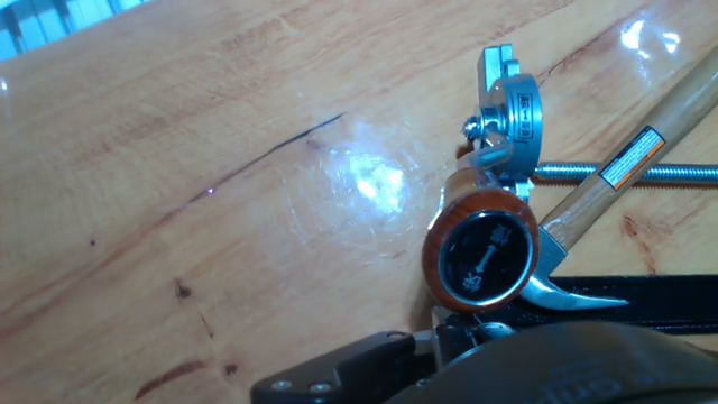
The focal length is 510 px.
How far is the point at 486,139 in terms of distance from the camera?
364 millimetres

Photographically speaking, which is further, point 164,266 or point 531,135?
point 164,266

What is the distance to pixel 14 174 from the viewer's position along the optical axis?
430mm

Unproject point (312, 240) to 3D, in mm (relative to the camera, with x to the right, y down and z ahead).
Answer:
(-45, 31, 421)

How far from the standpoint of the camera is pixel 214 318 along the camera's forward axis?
0.415m

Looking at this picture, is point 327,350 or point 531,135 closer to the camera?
point 531,135

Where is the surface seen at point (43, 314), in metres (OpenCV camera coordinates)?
(-0.265, 0.091, 0.417)

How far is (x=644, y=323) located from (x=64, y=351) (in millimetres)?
464

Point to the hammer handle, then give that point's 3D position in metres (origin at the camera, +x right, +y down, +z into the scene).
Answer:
[634, 146], at (0.201, -0.043, 0.383)

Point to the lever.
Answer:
(485, 253)

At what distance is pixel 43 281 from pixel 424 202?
0.322 metres

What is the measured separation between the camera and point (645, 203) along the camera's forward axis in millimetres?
422

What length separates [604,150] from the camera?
16.85 inches

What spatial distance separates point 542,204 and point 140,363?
353mm

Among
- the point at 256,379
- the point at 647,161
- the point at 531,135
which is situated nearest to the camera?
the point at 531,135

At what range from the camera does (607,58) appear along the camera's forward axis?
0.436m

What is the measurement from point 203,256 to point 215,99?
0.441 ft

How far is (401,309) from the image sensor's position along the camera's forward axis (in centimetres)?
41.4

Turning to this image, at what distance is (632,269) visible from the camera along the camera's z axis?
0.416 meters
